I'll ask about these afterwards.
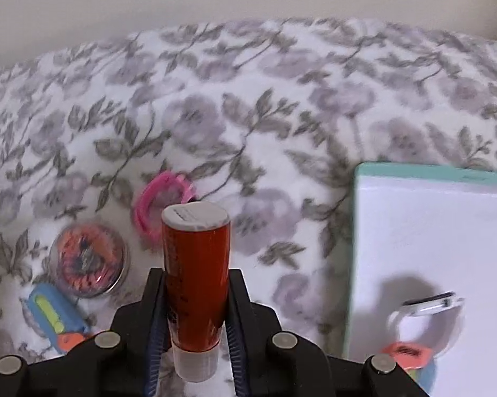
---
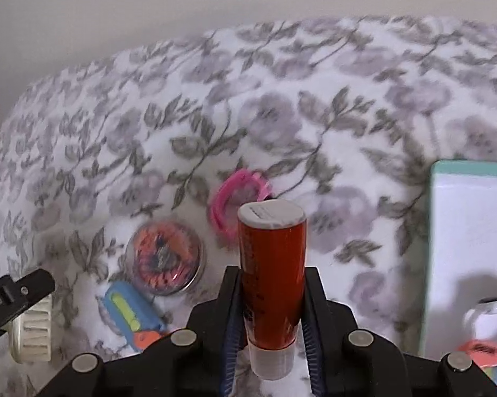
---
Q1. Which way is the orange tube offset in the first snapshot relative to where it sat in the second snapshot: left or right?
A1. left

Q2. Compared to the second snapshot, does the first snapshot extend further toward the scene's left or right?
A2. right

